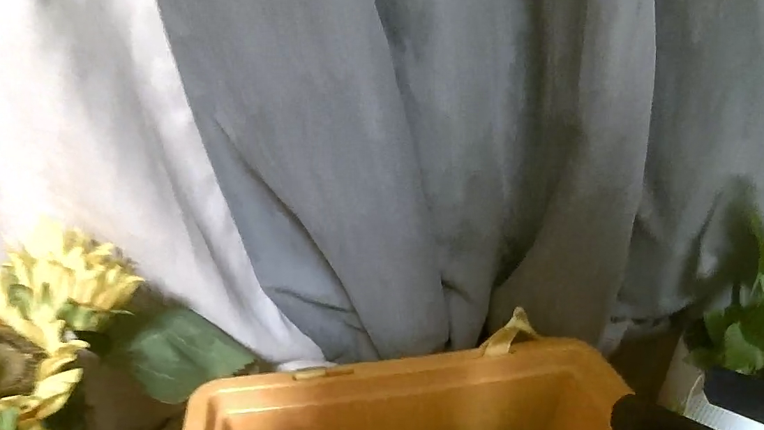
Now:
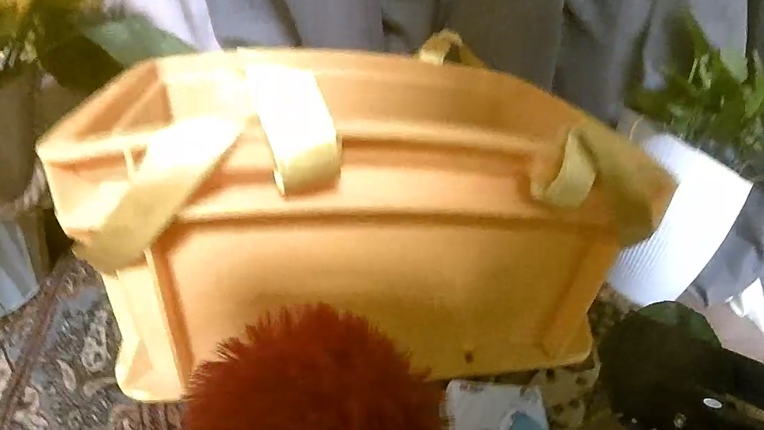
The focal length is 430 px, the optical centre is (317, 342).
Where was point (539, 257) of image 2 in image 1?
out of view
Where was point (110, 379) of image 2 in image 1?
out of view
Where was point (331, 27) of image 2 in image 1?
[389, 306]
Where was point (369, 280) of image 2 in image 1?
out of view
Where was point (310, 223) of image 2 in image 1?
out of view
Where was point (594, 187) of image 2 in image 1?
out of view
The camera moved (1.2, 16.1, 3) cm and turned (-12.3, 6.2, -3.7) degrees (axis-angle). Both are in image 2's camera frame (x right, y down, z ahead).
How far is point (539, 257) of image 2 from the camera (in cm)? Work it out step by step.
Same point in image 1: out of view, so can't triangulate
Depth by eye ≈ 18.8 cm
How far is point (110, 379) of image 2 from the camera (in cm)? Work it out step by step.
Same point in image 1: out of view, so can't triangulate
Depth by eye ≈ 22.6 cm
